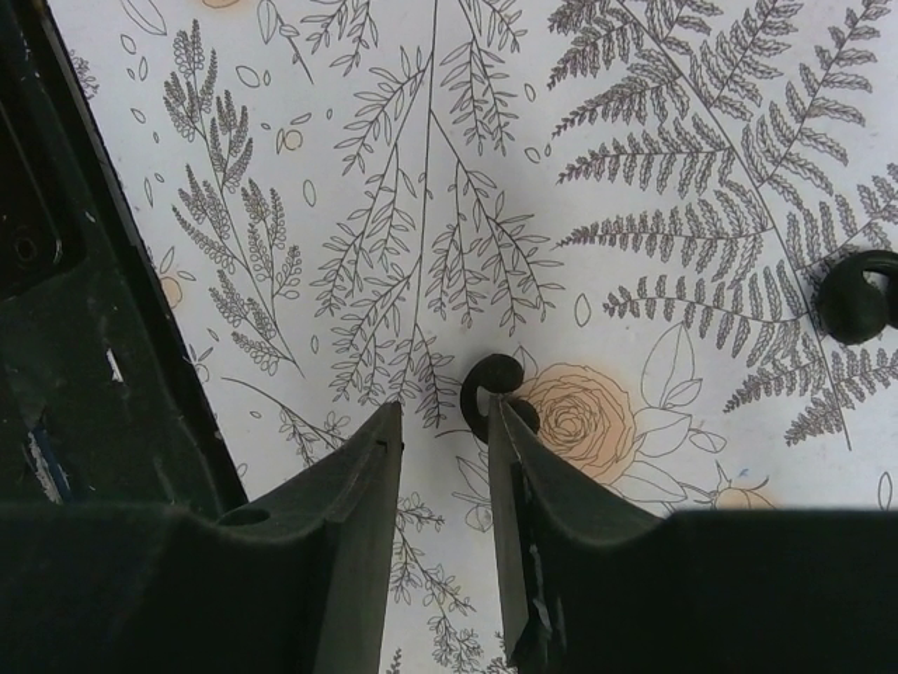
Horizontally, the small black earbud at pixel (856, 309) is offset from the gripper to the right.
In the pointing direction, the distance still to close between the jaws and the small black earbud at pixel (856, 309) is 0.5 inches.
